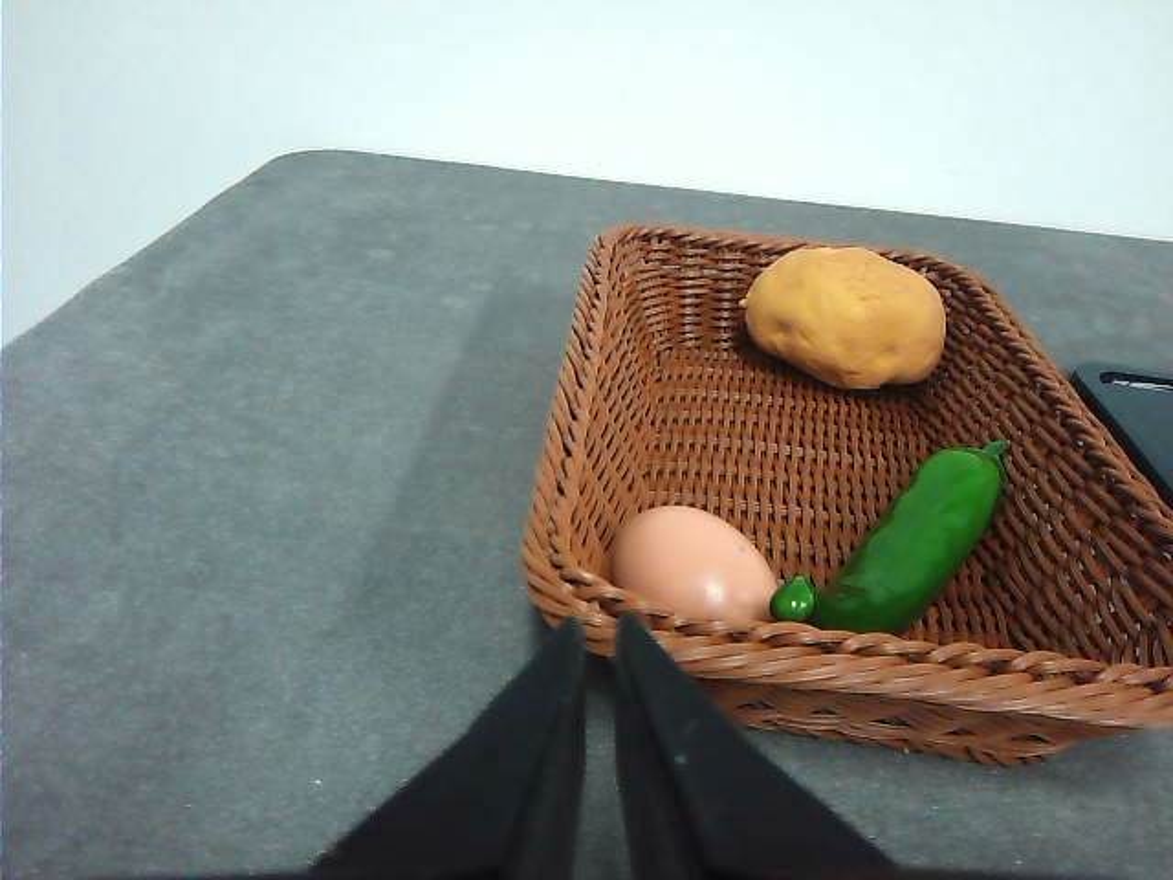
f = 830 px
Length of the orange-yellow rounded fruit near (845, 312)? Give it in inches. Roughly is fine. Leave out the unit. 4
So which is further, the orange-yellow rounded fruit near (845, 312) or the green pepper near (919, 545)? orange-yellow rounded fruit
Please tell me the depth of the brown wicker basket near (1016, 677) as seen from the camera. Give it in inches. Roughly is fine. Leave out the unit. 8
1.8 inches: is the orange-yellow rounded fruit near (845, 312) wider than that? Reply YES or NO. YES
